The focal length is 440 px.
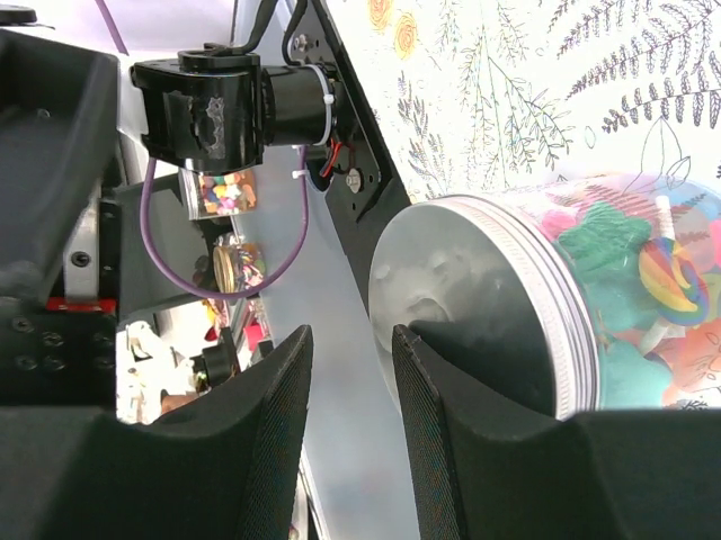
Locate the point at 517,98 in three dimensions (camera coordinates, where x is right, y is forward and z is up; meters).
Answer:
(0.068, 0.190, 0.076)

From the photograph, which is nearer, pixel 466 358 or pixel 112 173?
pixel 466 358

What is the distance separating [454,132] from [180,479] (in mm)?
216

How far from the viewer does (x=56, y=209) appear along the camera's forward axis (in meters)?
0.13

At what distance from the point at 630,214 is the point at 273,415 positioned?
0.10 meters

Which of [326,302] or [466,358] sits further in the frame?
[326,302]

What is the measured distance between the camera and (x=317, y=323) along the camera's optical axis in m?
0.50

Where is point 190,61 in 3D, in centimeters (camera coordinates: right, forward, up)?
(-10.8, 27.9, 13.6)

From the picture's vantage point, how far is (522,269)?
9.3 centimetres

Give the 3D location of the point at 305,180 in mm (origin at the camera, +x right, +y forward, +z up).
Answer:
(-54, 437, 93)

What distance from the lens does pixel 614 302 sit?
0.320 ft

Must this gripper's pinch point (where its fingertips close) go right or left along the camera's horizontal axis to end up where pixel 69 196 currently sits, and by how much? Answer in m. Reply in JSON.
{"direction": "left", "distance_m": 0.088}

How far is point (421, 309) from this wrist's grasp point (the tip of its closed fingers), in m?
0.03

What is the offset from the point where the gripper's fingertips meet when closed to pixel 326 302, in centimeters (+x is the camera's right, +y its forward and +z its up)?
(-3.4, 30.8, -0.9)

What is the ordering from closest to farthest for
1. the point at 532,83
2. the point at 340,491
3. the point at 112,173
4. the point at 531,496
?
1. the point at 531,496
2. the point at 112,173
3. the point at 532,83
4. the point at 340,491

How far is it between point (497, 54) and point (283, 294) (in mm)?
455

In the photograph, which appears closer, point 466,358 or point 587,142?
point 466,358

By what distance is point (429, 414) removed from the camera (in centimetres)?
9.1

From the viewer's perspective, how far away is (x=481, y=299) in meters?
0.10

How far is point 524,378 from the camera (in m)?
0.09

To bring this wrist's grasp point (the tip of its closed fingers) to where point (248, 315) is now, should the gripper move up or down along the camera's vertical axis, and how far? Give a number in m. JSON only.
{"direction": "down", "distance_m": 0.055}

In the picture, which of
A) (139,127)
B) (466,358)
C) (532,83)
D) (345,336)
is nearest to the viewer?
(466,358)

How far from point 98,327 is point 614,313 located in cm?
15.7

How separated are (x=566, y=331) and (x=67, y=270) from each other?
151 millimetres

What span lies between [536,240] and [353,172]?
252 millimetres

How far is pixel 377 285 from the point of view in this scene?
5.77 inches

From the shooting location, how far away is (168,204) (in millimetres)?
1107
